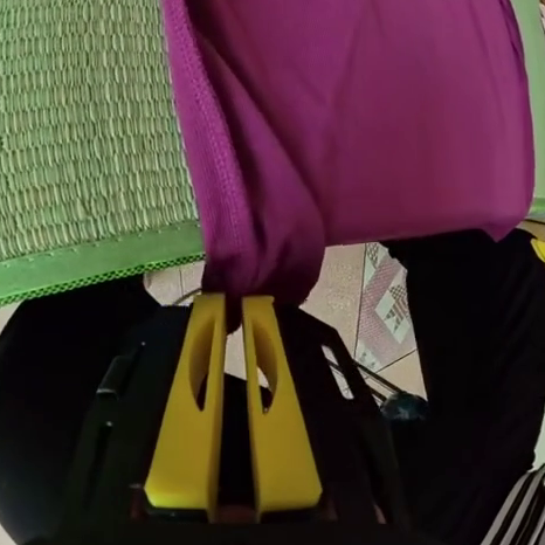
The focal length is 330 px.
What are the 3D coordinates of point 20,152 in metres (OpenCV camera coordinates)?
(-0.086, -0.045, 0.091)

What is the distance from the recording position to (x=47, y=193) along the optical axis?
9.9 cm

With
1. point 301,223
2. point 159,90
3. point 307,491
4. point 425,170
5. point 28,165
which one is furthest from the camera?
point 425,170

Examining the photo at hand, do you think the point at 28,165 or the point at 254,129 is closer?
the point at 28,165

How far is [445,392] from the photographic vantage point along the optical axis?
1.234 ft

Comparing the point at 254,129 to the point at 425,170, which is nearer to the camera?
the point at 254,129

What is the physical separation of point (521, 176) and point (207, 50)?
15.87 inches

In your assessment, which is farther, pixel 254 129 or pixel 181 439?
pixel 254 129

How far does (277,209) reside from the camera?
14.2cm

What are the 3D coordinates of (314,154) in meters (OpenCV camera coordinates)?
(0.022, -0.061, 0.168)

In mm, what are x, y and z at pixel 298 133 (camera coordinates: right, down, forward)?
(14, -70, 161)

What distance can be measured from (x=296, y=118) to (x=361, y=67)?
0.07 m

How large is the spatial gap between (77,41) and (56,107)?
0.03m

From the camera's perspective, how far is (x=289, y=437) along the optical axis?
70mm

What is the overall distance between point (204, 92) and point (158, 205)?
0.05 meters

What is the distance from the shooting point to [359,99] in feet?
0.59

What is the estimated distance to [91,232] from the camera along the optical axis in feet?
0.36

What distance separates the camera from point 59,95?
9.5cm

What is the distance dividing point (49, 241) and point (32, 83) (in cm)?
6.0

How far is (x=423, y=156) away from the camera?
0.722 feet

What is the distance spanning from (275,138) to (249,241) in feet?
0.16

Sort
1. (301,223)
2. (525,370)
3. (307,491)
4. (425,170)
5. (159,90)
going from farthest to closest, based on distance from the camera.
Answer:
(525,370)
(425,170)
(301,223)
(159,90)
(307,491)

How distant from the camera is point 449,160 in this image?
0.24m
